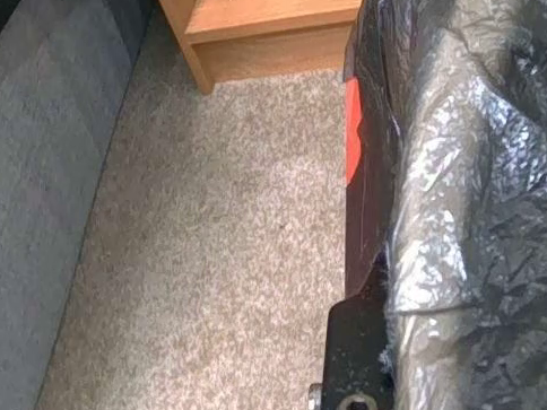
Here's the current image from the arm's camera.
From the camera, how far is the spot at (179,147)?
0.657 m

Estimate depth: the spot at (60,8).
0.622 m

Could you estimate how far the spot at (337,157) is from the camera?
0.572 m

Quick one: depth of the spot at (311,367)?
0.473 m

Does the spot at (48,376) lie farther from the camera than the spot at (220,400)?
yes

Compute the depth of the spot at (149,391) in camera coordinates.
0.516 m

